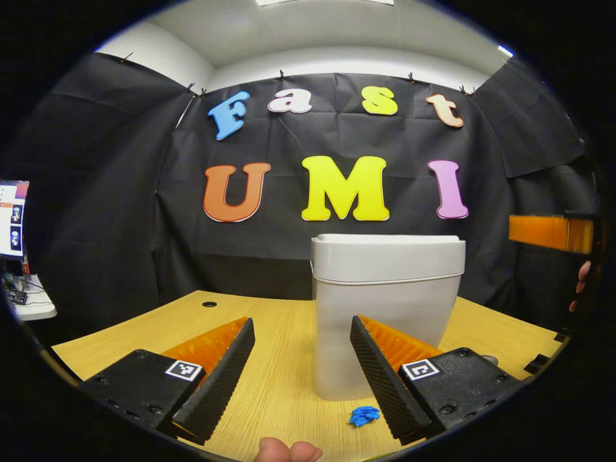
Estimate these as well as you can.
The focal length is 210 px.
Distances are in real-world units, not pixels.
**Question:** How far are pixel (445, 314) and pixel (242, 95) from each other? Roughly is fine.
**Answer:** 129 cm

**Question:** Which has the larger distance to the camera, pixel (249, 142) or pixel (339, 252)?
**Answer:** pixel (249, 142)

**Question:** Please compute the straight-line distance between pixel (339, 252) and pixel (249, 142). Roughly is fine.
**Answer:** 87 cm

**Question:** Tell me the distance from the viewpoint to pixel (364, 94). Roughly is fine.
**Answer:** 81 cm

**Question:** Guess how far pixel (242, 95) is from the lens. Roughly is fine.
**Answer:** 86 cm

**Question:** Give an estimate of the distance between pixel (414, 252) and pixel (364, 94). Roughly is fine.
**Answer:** 107 cm

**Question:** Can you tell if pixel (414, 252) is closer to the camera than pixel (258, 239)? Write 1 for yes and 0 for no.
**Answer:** 1

